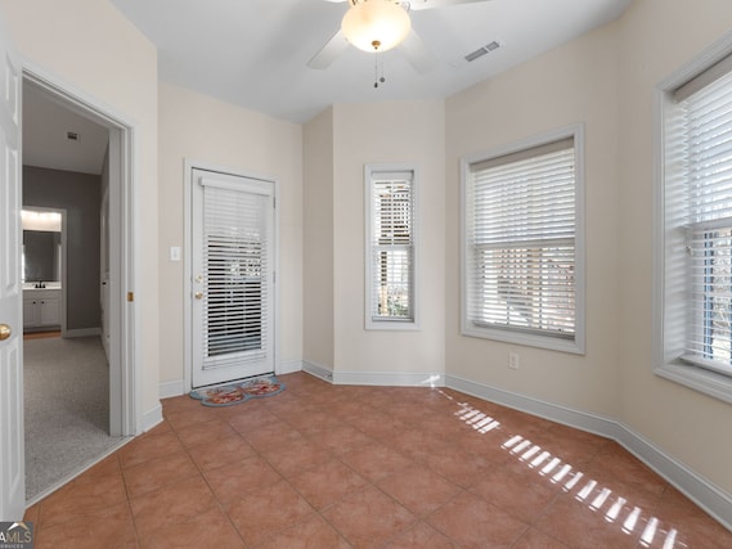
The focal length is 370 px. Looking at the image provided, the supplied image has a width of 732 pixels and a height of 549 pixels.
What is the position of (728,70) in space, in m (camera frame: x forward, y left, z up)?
(1.73, -1.69, 0.96)

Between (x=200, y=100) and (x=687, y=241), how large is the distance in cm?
384

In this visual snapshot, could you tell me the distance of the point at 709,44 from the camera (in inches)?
69.3

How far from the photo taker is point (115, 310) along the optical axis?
2505mm

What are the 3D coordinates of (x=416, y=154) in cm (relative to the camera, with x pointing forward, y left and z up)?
(354, -48, 116)

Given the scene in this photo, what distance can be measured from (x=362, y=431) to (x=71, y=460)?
1.76 meters

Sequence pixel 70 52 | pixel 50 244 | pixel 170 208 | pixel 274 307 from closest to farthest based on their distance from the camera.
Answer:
pixel 70 52
pixel 170 208
pixel 274 307
pixel 50 244

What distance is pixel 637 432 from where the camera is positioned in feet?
7.43

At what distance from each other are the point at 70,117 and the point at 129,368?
11.0 ft

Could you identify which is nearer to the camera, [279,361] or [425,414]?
[425,414]

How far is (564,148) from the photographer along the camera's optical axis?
8.93 feet

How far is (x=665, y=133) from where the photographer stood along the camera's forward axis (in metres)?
2.05

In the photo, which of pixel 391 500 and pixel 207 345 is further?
pixel 207 345

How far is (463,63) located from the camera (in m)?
2.91

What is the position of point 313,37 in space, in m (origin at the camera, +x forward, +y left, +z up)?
(2.59, 0.38, 1.68)

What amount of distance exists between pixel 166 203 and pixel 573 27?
339 centimetres

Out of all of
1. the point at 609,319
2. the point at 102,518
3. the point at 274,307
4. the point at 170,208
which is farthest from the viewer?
the point at 274,307

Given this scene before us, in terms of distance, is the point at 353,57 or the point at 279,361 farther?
the point at 279,361

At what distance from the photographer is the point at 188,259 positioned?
3.30 meters

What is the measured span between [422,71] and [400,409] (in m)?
2.46

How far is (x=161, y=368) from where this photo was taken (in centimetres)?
318

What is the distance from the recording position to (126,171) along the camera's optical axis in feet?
8.04

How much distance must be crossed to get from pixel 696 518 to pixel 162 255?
12.5 ft
